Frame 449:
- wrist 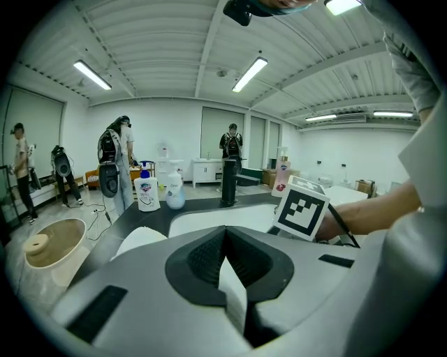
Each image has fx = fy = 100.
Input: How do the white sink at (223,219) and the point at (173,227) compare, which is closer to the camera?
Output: The point at (173,227).
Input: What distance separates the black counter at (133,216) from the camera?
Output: Approximately 0.27 m.
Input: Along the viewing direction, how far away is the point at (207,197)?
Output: Approximately 2.40 m.
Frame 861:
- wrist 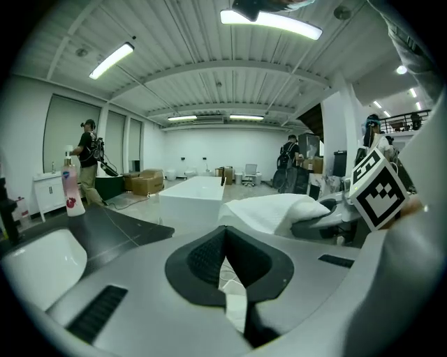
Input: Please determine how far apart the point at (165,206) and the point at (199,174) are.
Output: Approximately 4.07 m.
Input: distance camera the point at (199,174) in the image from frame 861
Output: Approximately 5.10 m.
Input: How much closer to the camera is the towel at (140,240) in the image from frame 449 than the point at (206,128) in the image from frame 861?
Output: 4.65 m.
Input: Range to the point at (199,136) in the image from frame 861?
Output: Approximately 4.86 m.
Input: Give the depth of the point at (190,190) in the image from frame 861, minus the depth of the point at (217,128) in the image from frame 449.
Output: -1.47 m.
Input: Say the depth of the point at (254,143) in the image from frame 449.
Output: Approximately 4.04 m.
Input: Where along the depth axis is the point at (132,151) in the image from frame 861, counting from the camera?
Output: Approximately 3.30 m.
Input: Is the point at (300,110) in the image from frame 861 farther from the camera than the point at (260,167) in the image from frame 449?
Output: Nope.
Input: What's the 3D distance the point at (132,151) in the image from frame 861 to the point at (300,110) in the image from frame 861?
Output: Approximately 6.03 m.
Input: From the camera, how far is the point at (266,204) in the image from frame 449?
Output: Approximately 0.45 m.
